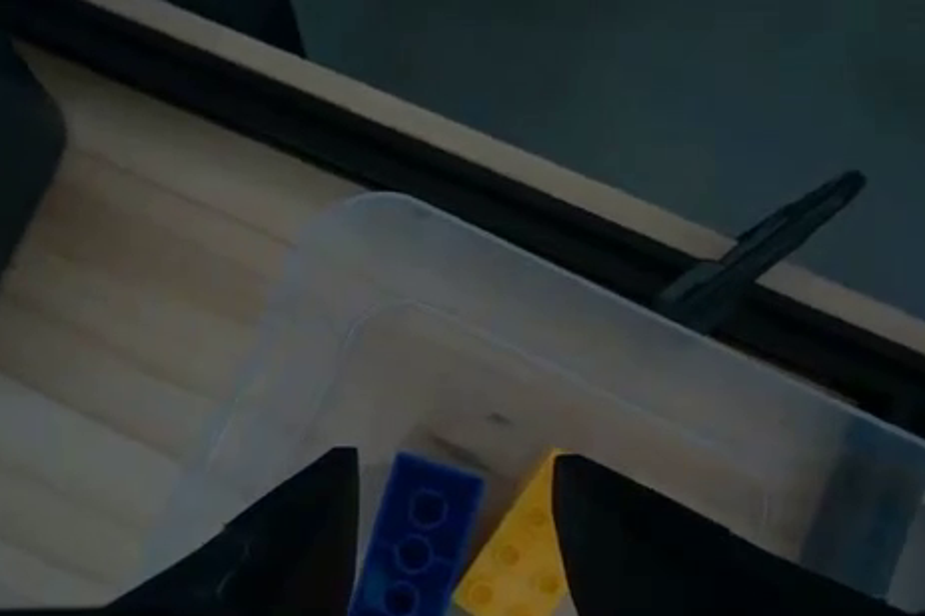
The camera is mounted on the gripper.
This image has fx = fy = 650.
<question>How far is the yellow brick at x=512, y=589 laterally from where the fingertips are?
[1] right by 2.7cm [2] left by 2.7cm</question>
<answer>1</answer>
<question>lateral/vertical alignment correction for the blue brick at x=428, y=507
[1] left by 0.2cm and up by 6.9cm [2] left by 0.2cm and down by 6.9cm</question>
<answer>2</answer>
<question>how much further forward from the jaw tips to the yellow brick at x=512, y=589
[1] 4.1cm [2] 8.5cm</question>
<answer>2</answer>
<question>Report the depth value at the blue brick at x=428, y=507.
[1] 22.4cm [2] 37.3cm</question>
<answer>1</answer>
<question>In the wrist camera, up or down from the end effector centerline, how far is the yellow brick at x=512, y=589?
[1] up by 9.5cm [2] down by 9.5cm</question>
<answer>2</answer>
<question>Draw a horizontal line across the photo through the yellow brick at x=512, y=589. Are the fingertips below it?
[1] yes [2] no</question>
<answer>2</answer>
